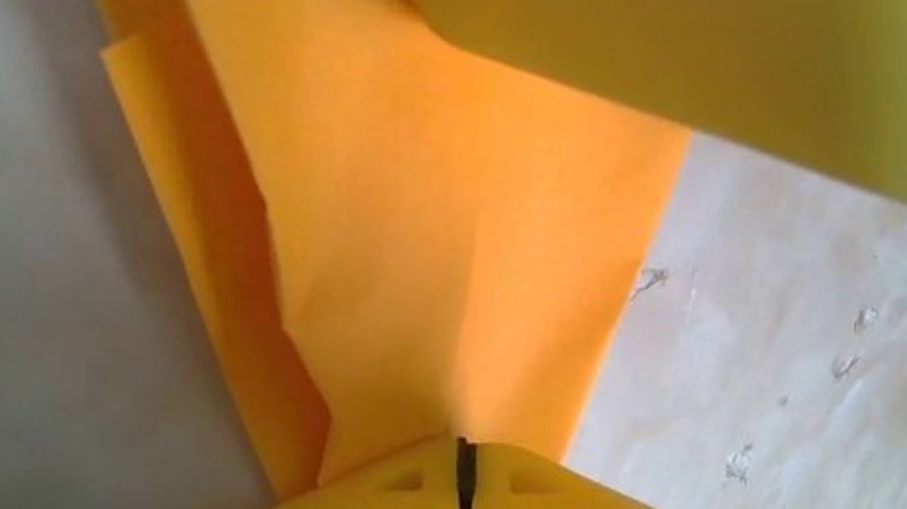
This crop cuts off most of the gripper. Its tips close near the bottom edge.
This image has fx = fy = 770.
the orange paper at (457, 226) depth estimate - 3.3 inches.
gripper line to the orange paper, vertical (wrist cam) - 1.3 inches up.
